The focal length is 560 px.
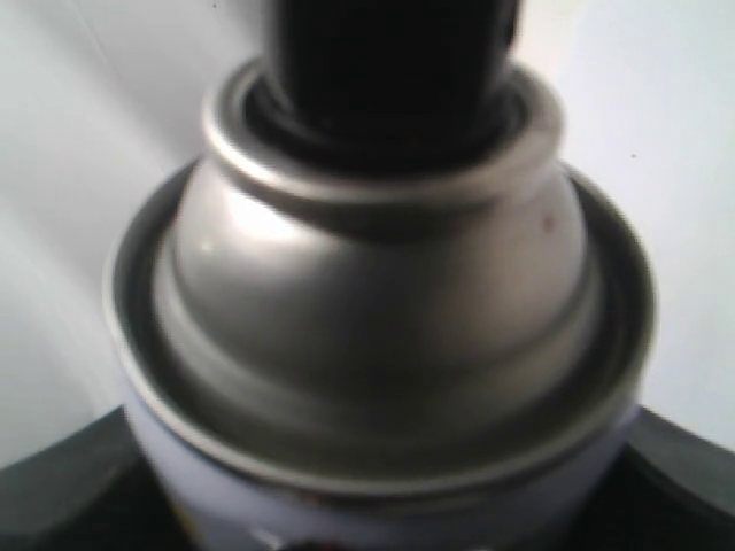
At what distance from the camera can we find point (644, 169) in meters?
0.201

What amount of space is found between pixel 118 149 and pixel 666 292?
65.9 cm

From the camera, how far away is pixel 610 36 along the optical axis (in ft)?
0.708

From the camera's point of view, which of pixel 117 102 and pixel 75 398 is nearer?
pixel 117 102

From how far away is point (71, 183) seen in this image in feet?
2.281

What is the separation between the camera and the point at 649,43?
0.654ft

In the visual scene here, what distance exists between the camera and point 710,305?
0.180 metres

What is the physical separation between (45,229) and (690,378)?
2.395 ft

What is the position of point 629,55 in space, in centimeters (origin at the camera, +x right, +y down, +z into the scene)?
(9.6, -7.1, 20.7)

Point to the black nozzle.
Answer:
(392, 56)

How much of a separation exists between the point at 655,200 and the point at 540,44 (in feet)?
0.313

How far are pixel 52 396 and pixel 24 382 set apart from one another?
4.5 centimetres

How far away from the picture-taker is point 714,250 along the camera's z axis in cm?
17.8

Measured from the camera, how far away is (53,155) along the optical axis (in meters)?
0.674

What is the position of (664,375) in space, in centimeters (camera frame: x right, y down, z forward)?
(10.3, 4.3, 19.6)

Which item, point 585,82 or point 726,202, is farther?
point 585,82

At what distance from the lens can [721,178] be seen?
0.176 meters

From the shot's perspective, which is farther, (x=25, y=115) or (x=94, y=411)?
(x=94, y=411)
